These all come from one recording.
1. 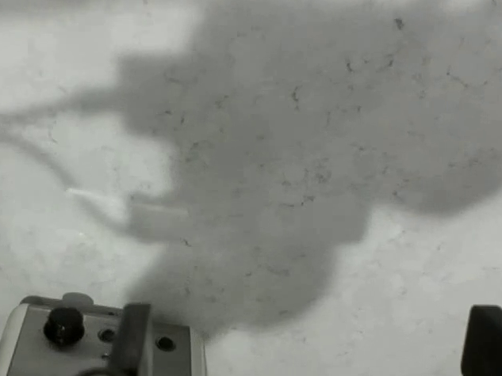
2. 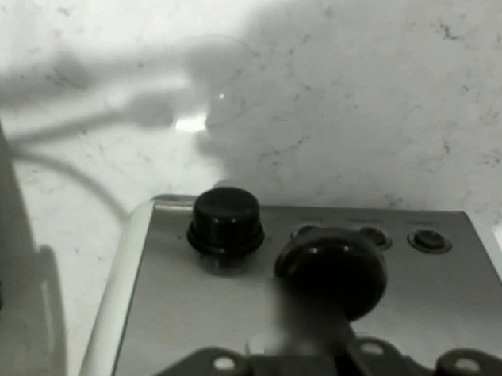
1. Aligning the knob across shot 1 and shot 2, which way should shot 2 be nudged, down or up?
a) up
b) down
b
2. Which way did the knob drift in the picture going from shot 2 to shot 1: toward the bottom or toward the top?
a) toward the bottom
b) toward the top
a
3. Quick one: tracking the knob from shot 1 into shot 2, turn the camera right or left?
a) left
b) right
b
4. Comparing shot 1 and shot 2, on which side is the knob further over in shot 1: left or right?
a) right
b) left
b
